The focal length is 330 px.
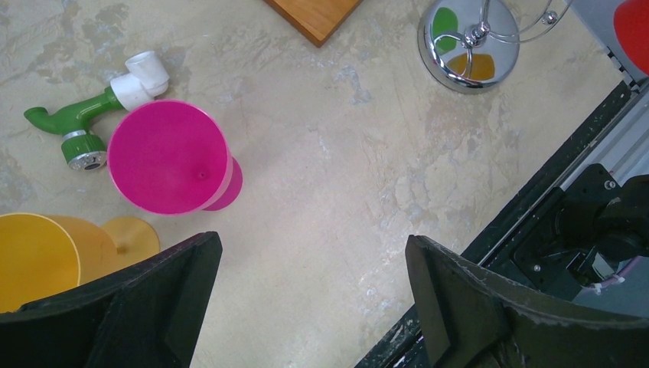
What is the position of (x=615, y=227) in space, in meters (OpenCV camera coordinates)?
(0.314, 0.044, 0.356)

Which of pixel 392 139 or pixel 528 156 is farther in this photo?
pixel 528 156

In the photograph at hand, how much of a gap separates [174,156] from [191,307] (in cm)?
22.1

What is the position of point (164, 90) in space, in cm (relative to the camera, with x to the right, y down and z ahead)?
(-19.1, -11.0, 37.6)

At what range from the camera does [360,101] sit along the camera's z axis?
0.435m

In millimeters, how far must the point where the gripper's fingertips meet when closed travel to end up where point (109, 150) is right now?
172

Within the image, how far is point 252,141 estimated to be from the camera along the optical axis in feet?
1.339

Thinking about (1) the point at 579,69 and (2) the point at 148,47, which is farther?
(1) the point at 579,69

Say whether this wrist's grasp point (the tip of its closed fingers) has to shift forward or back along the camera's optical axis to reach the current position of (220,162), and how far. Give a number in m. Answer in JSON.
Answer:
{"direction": "forward", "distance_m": 0.178}

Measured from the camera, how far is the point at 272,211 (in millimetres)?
406

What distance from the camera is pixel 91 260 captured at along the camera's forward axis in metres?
0.234

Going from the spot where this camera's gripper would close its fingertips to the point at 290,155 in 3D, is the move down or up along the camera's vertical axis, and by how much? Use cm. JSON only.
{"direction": "up", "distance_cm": 6.4}

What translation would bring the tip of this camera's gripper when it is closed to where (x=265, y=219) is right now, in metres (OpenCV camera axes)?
(-0.071, 0.016, 0.256)

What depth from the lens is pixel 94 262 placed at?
236 millimetres

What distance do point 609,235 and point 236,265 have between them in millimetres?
426

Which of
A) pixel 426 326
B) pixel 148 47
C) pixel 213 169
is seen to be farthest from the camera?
pixel 148 47

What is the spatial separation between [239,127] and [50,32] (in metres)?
0.240

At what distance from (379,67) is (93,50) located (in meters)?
0.351

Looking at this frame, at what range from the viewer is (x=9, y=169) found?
1.186ft

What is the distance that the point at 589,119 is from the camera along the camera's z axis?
0.493 metres

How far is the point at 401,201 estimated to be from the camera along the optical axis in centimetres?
43.4

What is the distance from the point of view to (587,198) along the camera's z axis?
46.4 centimetres

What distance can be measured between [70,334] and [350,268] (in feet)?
1.217

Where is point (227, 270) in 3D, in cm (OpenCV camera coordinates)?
(-12.2, 10.0, 39.2)

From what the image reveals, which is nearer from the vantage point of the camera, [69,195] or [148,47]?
[69,195]

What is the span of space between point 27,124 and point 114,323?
0.426 m

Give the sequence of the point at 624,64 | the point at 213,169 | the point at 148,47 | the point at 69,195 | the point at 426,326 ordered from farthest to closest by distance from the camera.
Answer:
1. the point at 624,64
2. the point at 148,47
3. the point at 69,195
4. the point at 213,169
5. the point at 426,326
